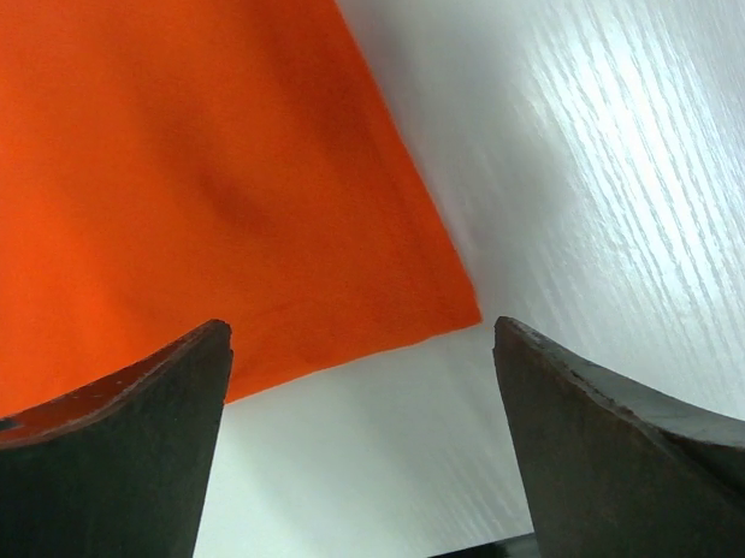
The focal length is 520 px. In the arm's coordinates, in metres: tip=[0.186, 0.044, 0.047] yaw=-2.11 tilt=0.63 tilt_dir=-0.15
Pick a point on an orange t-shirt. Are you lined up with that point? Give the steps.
Orange t-shirt: pixel (135, 173)
Where the gripper would land, going straight down: (390, 289)
Offset right in the picture ≈ -0.096 m
Offset up in the picture ≈ 0.038 m
Picture right, in the arm's axes = (cos(yaw), sin(yaw)) = (cos(-2.11), sin(-2.11)) = (-0.513, -0.858)
Picture up, in the arm's axes = (-sin(yaw), cos(yaw)) = (0.858, -0.513)
Move = offset right × picture right + offset up × picture up = -0.096 × (-0.513, -0.858) + 0.038 × (0.858, -0.513) = (0.082, 0.063) m
Goal = tip + move = (0.186, 0.044) + (0.082, 0.063) = (0.268, 0.107) m
Length of the move = √(0.082² + 0.063²) = 0.103 m
Lined up (within 0.02 m)? 0.103 ≥ 0.02, so no
